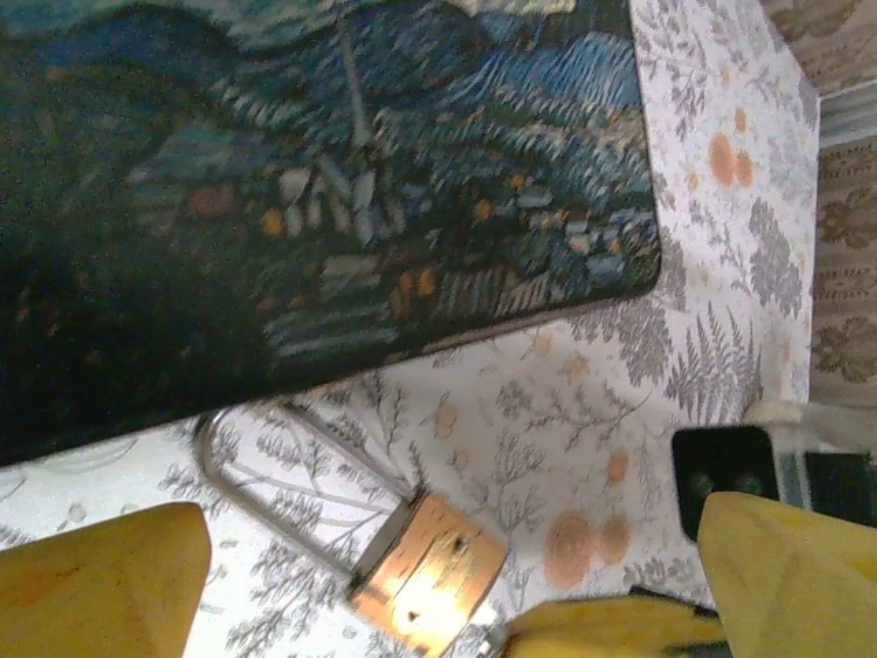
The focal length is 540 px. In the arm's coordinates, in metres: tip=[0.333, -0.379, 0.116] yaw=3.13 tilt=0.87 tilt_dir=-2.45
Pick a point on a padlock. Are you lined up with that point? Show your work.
Padlock: pixel (428, 573)
Where the gripper would land, going straight down: (243, 457)
Offset right in the picture ≈ 0.011 m
Offset up in the picture ≈ -0.018 m
Picture right, in the arm's axes = (cos(yaw), sin(yaw)) = (cos(3.13), sin(3.13)) = (-1.000, 0.012)
Picture up, in the arm's axes = (-sin(yaw), cos(yaw)) = (-0.012, -1.000)
Move = offset right · picture right + offset up · picture up = 0.011 · (-1.000, 0.012) + (-0.018) · (-0.012, -1.000) = (-0.011, 0.018) m
Target = tip + move = (0.333, -0.379) + (-0.011, 0.018) = (0.322, -0.361) m
Length of the move = √((-0.011)² + 0.018²) = 0.021 m
Lined up (within 0.02 m)? 0.021 ≥ 0.02, so no
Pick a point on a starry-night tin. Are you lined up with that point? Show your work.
Starry-night tin: pixel (343, 178)
Where the gripper would land, going straight down: (243, 457)
Offset right in the picture ≈ -0.016 m (measured in the arm's xy plane; from this camera angle, the point appears right of the landing spot)
Offset up in the picture ≈ 0.062 m
Picture right, in the arm's axes = (cos(yaw), sin(yaw)) = (cos(3.13), sin(3.13)) = (-1.000, 0.012)
Picture up, in the arm's axes = (-sin(yaw), cos(yaw)) = (-0.012, -1.000)
Move = offset right · picture right + offset up · picture up = -0.016 · (-1.000, 0.012) + 0.062 · (-0.012, -1.000) = (0.015, -0.062) m
Target = tip + move = (0.333, -0.379) + (0.015, -0.062) = (0.348, -0.441) m
Length of the move = √(0.015² + (-0.062)²) = 0.064 m
Lined up (within 0.02 m)? 0.064 ≥ 0.02, so no
